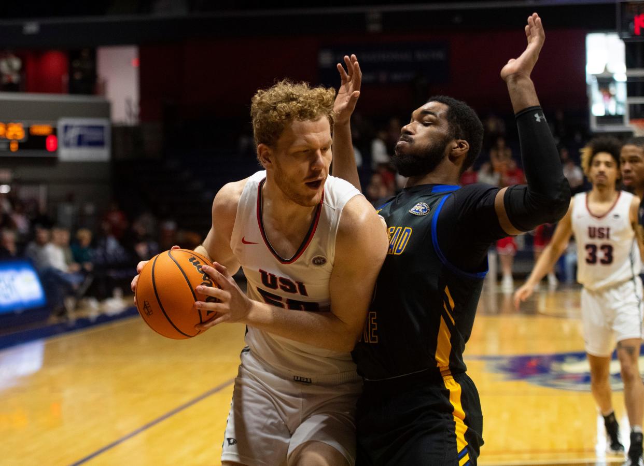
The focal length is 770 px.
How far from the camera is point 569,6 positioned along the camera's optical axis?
1681cm

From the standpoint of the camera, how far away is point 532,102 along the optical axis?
98.7 inches

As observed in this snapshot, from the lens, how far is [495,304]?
12.6 m

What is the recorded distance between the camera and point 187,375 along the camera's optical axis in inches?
303

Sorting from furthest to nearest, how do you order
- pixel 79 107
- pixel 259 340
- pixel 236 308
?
pixel 79 107
pixel 259 340
pixel 236 308

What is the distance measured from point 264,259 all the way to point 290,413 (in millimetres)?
585

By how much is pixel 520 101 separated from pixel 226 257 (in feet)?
4.28

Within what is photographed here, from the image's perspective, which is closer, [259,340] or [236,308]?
[236,308]

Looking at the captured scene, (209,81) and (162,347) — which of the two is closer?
(162,347)

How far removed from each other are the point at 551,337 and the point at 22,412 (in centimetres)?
615

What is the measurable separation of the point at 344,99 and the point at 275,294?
41.0 inches

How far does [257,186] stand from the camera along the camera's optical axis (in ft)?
9.45

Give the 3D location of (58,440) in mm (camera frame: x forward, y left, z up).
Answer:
(5465, 1873, -1480)

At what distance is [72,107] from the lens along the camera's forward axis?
67.4 ft

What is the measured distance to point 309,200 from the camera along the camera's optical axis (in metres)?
2.63

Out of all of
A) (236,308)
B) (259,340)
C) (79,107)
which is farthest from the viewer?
(79,107)

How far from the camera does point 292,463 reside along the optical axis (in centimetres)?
274

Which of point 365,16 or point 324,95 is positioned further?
point 365,16

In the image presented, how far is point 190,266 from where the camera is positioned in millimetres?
2572

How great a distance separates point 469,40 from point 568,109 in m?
3.27

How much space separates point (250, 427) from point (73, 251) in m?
11.5

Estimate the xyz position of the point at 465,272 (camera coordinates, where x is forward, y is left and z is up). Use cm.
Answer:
(272, -51, -14)

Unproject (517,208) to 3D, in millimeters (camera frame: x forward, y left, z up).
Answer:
(2459, -627, 80)
